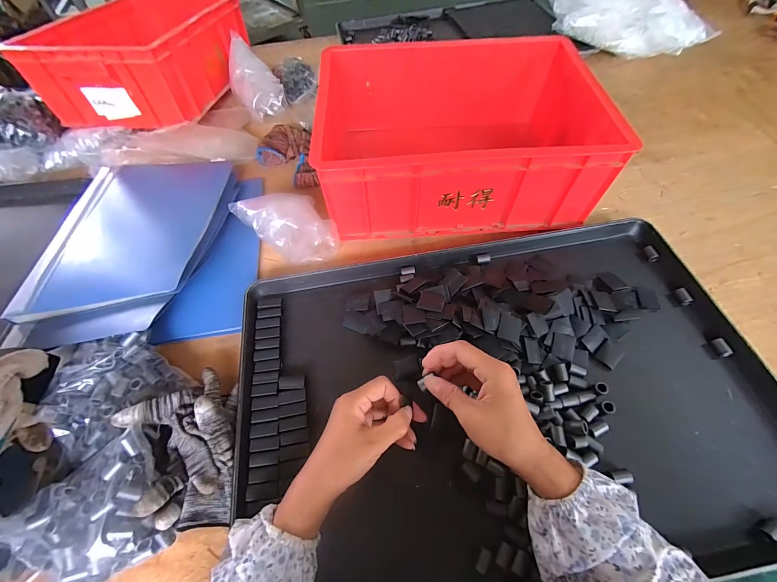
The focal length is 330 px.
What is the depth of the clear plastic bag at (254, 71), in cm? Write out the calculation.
Opposite edges: (230, 35), (288, 106)
Physical size ≈ 19.4 cm
Size in pixels = √((288 - 230)² + (106 - 35)²) = 92 px
Distance from the camera = focal length × physical size / size in pixels = 330 × 19.4 / 92 = 69.6 cm
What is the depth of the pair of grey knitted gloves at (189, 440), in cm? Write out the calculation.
Opposite edges: (208, 367), (207, 526)
Physical size ≈ 16.4 cm
Size in pixels = √((208 - 207)² + (526 - 367)²) = 159 px
Distance from the camera = focal length × physical size / size in pixels = 330 × 16.4 / 159 = 34.0 cm
